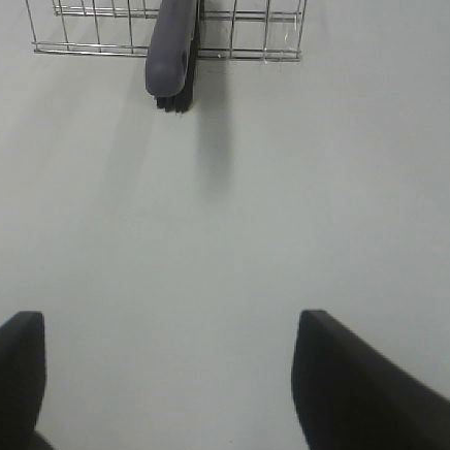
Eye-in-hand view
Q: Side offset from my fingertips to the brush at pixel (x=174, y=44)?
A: Best guess: 10 mm right.
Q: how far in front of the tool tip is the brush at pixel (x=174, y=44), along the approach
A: I'd say 270 mm.
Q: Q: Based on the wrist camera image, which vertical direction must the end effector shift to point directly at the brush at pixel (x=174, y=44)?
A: Direction: up.
